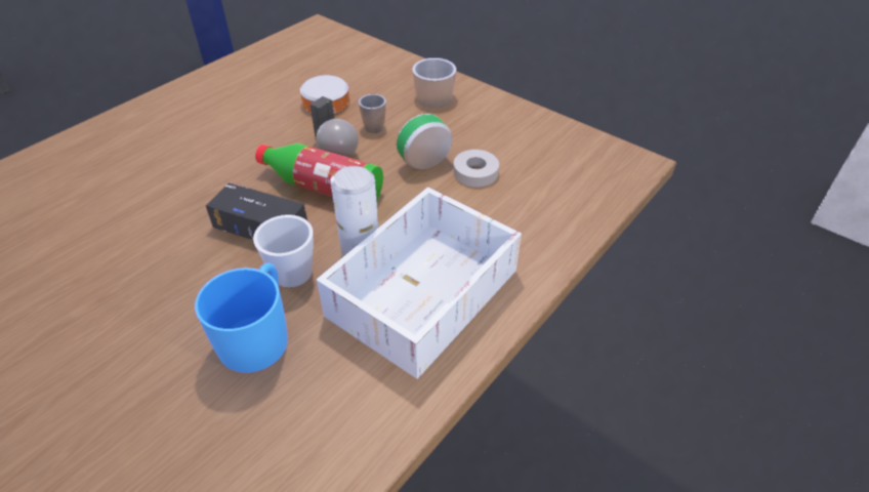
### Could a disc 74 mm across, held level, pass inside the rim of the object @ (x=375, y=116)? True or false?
False.

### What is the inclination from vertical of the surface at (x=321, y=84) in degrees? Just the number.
90

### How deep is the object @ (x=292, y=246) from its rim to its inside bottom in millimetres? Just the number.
68

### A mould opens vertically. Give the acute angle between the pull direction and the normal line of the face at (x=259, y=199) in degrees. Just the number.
0

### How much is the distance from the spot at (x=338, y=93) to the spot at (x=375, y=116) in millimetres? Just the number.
101

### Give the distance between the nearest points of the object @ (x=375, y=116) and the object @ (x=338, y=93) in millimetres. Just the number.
55

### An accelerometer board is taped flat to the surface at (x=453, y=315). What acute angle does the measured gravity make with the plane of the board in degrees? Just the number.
0

